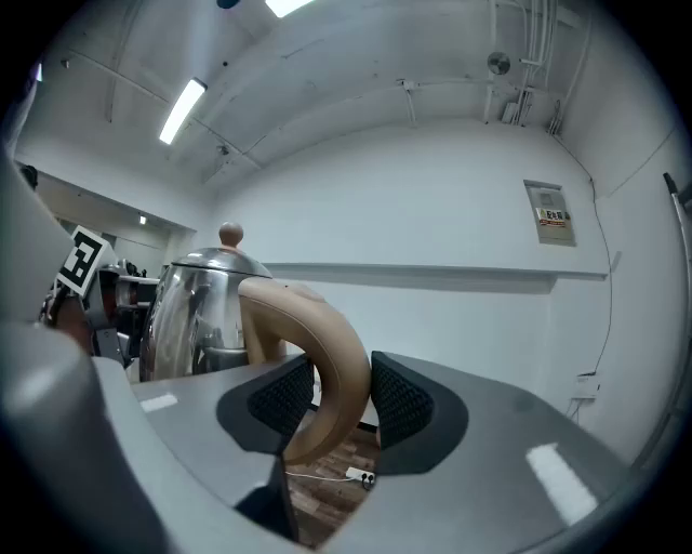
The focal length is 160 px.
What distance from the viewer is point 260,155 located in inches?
77.70

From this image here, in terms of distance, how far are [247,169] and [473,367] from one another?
12.698 ft

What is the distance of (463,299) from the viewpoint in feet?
3.422

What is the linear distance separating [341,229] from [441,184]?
0.905 metres

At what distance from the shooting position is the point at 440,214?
1057 mm

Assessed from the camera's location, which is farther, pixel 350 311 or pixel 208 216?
pixel 208 216

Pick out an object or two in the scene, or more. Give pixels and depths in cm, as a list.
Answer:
- curved tan handle (334, 347): 9.0 cm

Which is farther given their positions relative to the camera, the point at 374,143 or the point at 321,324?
the point at 374,143

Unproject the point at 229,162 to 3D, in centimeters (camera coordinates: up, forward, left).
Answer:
(189.4, 208.6, 196.3)

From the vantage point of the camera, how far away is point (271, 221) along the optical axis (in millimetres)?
1800

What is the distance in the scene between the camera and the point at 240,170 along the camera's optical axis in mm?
2283

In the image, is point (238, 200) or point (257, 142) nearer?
point (257, 142)

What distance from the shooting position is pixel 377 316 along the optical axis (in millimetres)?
1282

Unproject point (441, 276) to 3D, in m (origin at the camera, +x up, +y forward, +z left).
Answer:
(-0.010, 1.132, -0.719)

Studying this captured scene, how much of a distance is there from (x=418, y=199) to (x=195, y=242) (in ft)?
13.242

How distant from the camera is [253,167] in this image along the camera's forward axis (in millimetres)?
2234

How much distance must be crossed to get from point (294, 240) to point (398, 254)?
3.331 feet

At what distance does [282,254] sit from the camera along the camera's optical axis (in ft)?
5.294
